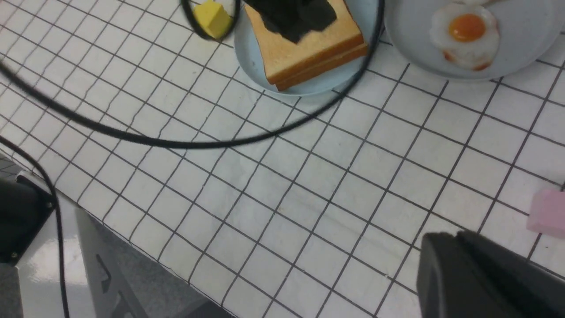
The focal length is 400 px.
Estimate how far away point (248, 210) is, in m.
0.459
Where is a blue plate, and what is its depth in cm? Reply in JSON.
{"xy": [336, 76], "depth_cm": 47.9}
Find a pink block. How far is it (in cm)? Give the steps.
Location: (546, 220)
Endpoints: (545, 189), (545, 233)
Size in the image = 233 - 189 = 44 px
Real size ≈ 4.1 cm
Depth = focal length × real size / size in the image = 400 × 4.1 / 44 = 37.3 cm
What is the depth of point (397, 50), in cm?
45.3
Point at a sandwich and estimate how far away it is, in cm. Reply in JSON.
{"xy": [295, 62], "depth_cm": 45.5}
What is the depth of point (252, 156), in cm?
47.8
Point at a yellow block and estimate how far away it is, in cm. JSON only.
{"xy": [212, 17], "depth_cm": 51.0}
